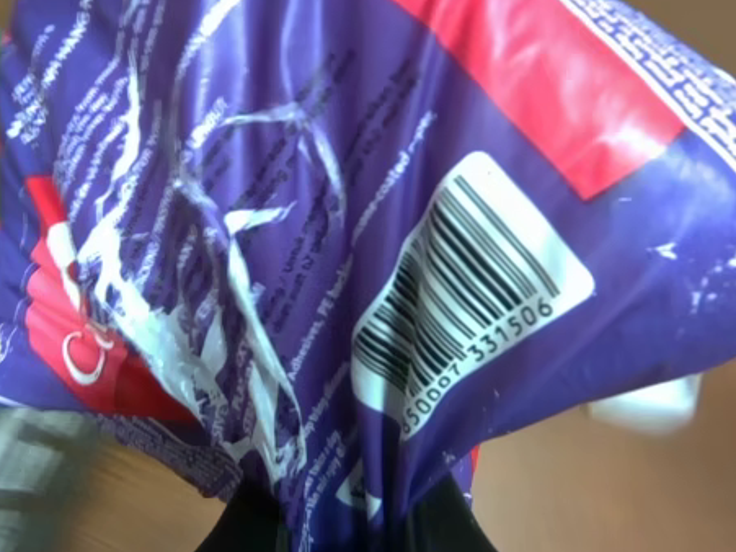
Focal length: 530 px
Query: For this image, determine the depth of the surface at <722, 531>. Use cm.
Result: 57.5 centimeters.
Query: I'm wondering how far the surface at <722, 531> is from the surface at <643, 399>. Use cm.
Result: 16.3 centimeters.
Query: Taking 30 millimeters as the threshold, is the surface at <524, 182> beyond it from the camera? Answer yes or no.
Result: Yes.
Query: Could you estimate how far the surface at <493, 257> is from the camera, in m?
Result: 0.073 meters.
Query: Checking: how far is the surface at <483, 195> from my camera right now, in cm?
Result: 7.3 centimeters.
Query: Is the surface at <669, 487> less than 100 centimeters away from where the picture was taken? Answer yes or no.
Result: Yes.
